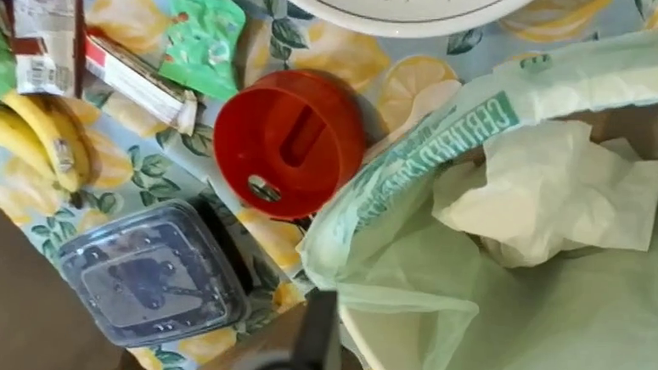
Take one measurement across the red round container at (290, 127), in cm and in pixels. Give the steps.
Physical size ≈ 13.6 cm
Opposite edges: (236, 192), (341, 87)
Size in the image = √((341 − 236)² + (192 − 87)²) = 148 px
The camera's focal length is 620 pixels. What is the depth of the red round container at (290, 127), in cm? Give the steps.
Depth = focal length × physical size ÷ size in the image = 620 × 13.6 ÷ 148 = 57.0 cm
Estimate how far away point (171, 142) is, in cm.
62.7
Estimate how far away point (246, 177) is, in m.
0.578
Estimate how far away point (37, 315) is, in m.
1.638
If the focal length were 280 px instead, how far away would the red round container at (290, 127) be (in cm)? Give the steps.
Depth = focal length × physical size ÷ size in the image = 280 × 13.6 ÷ 148 = 25.7 cm
